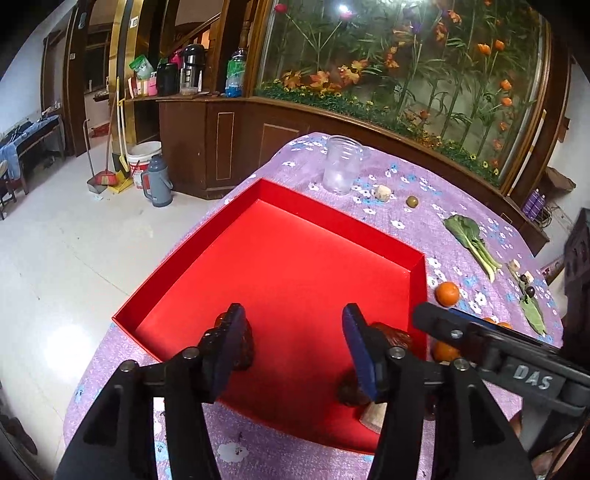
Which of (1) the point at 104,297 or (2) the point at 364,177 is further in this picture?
(1) the point at 104,297

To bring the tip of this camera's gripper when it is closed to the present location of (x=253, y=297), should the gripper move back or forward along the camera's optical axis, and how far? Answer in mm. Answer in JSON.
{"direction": "forward", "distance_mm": 68}

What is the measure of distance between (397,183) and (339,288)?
371 mm

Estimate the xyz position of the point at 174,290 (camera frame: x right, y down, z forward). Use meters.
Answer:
(-0.107, 0.037, 0.180)

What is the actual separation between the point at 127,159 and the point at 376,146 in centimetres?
178.1

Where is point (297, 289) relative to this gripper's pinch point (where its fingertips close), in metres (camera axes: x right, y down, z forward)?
(0.003, 0.004, 0.085)

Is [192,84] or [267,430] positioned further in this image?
[192,84]

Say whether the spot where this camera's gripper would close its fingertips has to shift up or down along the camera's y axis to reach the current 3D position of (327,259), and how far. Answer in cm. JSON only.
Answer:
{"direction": "up", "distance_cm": 2.3}

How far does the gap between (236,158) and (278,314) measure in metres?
1.442

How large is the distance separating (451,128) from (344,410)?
4.982ft

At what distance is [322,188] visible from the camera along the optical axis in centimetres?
38.3

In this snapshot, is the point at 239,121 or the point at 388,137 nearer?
the point at 388,137

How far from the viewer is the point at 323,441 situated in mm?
122

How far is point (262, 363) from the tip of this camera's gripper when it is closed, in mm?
66

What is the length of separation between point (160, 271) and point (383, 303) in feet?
0.716

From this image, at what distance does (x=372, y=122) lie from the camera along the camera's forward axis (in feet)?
3.640

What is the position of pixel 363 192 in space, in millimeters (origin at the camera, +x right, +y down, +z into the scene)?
(128, -104, 396)

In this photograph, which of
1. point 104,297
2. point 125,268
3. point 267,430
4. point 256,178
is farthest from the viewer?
point 125,268

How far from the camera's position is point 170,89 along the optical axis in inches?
40.92

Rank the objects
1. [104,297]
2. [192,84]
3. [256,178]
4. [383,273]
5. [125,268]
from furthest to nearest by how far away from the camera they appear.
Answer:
[192,84] → [125,268] → [104,297] → [256,178] → [383,273]

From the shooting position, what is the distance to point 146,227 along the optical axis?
1251 millimetres

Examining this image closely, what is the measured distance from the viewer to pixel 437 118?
98.6 cm

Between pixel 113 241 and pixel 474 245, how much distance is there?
5.607 ft

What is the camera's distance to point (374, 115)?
3.576 ft

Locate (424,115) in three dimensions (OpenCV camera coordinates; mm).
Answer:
(766, -782, 1003)

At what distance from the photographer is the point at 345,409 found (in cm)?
14.3

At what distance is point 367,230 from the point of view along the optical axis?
10.52 inches
